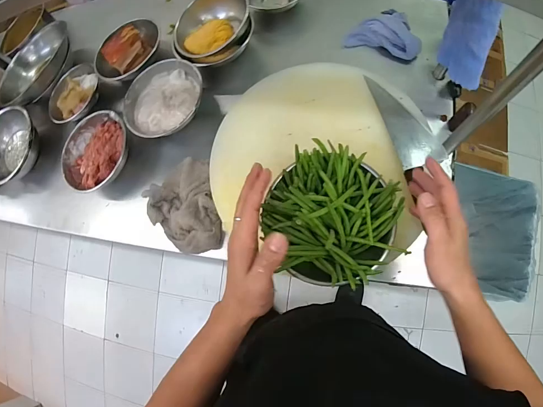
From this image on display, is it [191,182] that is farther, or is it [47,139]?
[47,139]

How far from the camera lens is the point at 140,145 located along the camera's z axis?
67.7cm

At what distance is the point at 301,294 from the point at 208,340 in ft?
3.376

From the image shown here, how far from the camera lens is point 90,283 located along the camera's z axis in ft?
4.653

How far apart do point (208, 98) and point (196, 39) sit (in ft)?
0.432

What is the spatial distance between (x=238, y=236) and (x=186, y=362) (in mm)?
166

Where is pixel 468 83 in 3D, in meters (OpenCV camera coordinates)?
(0.350, -0.233, 0.525)

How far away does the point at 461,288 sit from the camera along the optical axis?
1.059ft

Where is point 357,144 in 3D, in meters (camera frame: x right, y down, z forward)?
(0.131, -0.094, 0.518)

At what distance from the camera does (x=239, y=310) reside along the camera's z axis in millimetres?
362

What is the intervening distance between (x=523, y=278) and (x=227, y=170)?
796 mm

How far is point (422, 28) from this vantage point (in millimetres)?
639

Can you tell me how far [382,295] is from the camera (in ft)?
4.488

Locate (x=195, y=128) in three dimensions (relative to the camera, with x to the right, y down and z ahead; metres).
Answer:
(-0.157, -0.156, 0.686)

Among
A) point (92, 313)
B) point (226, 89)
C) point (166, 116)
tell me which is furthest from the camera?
point (92, 313)

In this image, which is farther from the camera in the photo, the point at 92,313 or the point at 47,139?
the point at 92,313

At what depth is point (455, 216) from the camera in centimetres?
34.1

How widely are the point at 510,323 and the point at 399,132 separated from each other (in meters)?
1.273

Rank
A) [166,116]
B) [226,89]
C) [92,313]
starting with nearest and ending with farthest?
[166,116], [226,89], [92,313]

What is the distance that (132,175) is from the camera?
67.1 cm

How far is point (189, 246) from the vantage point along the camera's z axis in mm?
603

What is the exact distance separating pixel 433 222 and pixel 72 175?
2.186 ft
